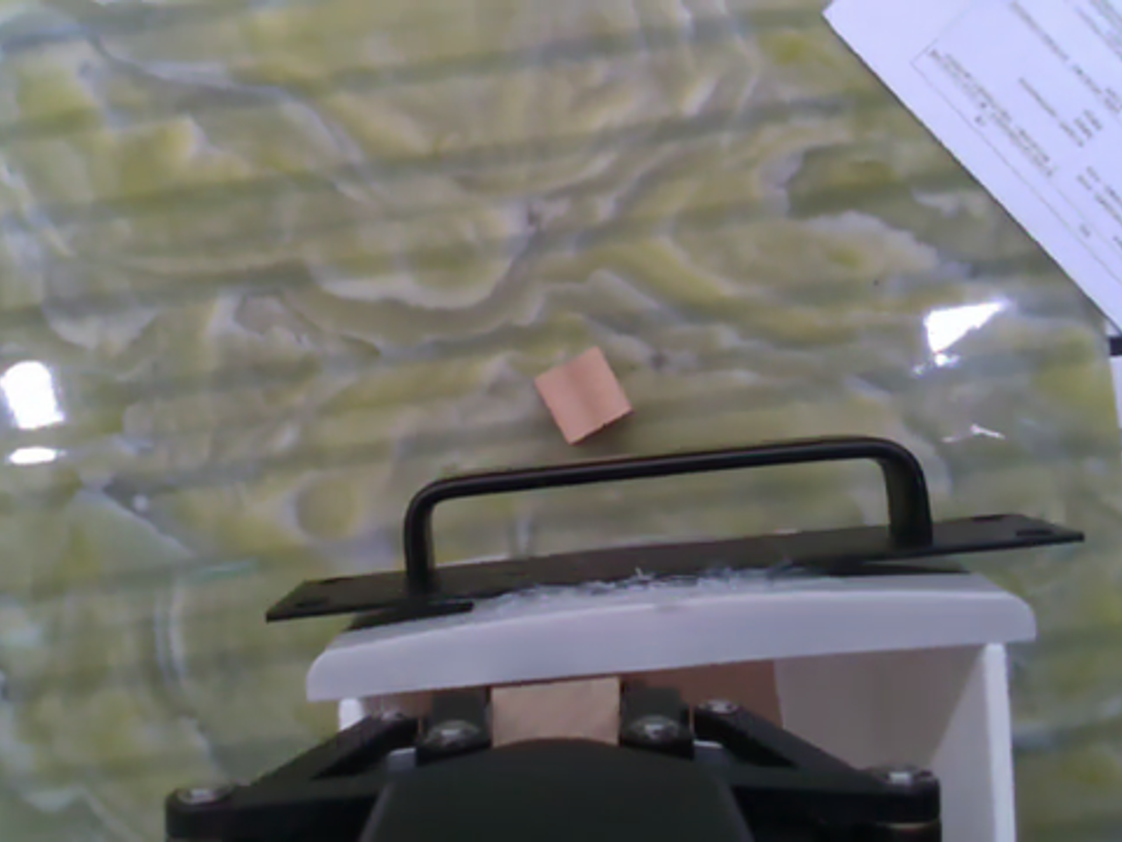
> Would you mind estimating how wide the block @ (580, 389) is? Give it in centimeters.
2.9 centimetres
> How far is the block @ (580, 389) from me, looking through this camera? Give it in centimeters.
42.1 centimetres
